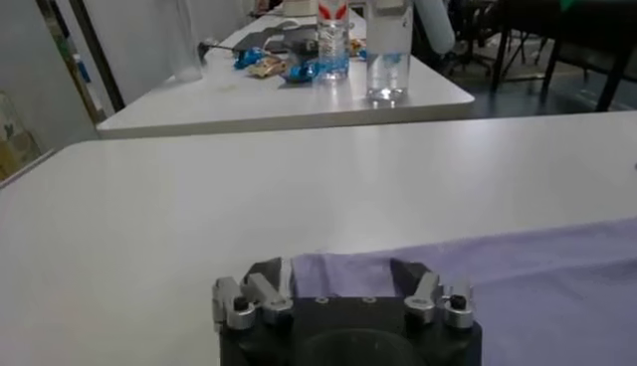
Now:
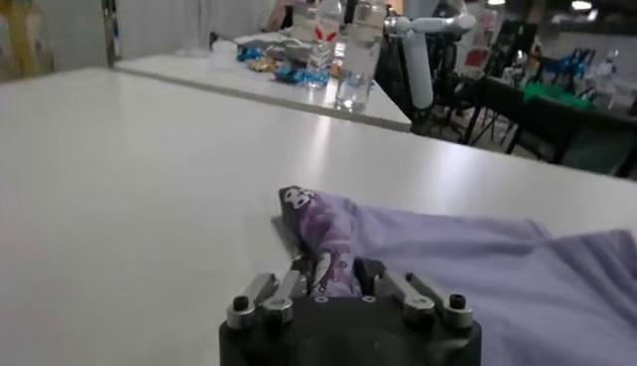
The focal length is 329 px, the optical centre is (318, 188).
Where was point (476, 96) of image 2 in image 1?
[499, 20]
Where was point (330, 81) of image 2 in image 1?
[352, 65]
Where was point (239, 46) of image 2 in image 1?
[234, 50]
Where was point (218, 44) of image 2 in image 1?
[209, 54]
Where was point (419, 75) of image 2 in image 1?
[434, 16]
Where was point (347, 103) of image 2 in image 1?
[385, 94]
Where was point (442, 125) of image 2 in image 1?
[465, 62]
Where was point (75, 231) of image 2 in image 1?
out of view
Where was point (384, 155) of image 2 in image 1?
[473, 174]
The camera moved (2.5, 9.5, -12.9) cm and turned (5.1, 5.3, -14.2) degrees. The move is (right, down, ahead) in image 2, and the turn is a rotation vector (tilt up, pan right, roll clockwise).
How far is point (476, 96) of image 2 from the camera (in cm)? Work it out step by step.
Match in image 1: (499, 20)
Lens distortion: small
With the camera's turn undone = (499, 20) rotated by (-5.1, -5.3, 14.2) degrees = (485, 103)
Disparity in x = 485 − 476 = 9 px, too small to triangulate
Depth ≈ 292.8 cm
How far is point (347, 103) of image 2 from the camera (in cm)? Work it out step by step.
Match in image 1: (385, 94)
Lens distortion: small
With the camera's turn undone = (385, 94) rotated by (-5.1, -5.3, 14.2) degrees = (370, 141)
Disparity in y = 141 − 103 = 38 px
Pixels from centre = 141 − 188 = -47 px
Depth = (focal length × move down − pixels from centre × move ahead) ÷ disparity = (329 × 9.5 − (-47) × (-12.9)) ÷ 38 = (3125.5 − 606.3) ÷ 38 = 2519.2 ÷ 38 = 66.3 cm
